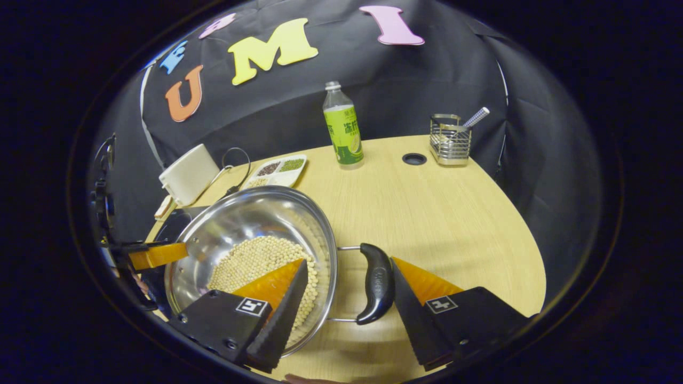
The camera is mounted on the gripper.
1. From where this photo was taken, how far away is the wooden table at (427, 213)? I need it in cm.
22.9 cm
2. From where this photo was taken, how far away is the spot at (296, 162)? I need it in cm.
42.8 cm
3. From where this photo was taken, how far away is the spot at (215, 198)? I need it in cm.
41.2 cm
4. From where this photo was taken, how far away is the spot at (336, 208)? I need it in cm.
28.2 cm
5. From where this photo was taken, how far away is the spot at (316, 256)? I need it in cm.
19.1 cm
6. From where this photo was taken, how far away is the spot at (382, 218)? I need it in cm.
24.3 cm
